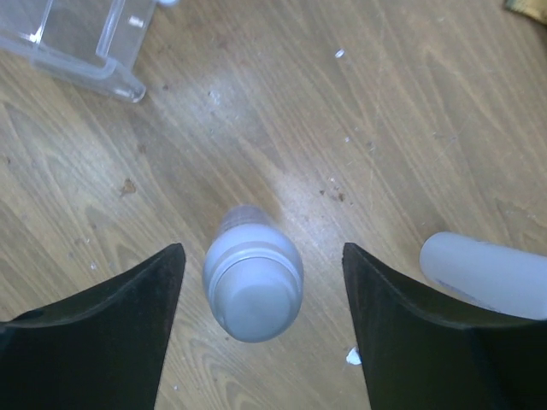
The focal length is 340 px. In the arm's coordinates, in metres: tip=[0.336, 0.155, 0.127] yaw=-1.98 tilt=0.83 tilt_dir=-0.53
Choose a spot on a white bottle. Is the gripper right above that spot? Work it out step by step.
White bottle: at (498, 278)
Spot straight below the gripper: (262, 251)
Offset right in the picture ≈ 0.140 m
Offset up in the picture ≈ -0.027 m
Picture right, in the arm's axes = (cos(yaw), sin(yaw)) = (cos(-1.98), sin(-1.98)) = (-0.398, -0.917)
Picture up, in the arm's axes = (-sin(yaw), cos(yaw)) = (0.917, -0.398)
Move = offset right × picture right + offset up × picture up = 0.140 × (-0.398, -0.917) + (-0.027) × (0.917, -0.398) = (-0.080, -0.118) m
Goal = tip + move = (0.336, 0.155) + (-0.080, -0.118) = (0.256, 0.037) m
Distance to move = √((-0.080)² + (-0.118)²) = 0.143 m
Lined up (within 0.02 m)? 0.143 ≥ 0.02, so no
